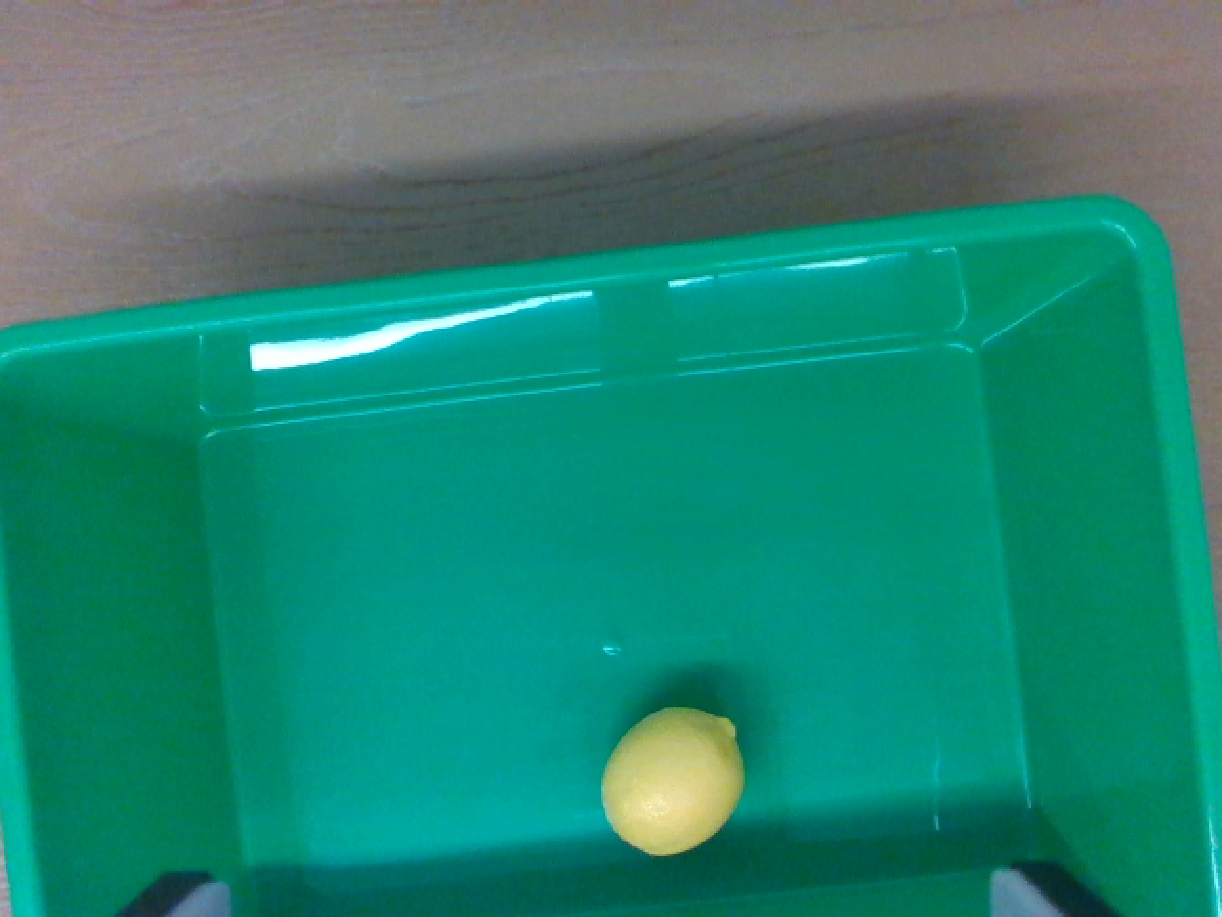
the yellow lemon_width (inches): 2
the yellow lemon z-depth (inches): 18
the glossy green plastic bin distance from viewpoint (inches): 20
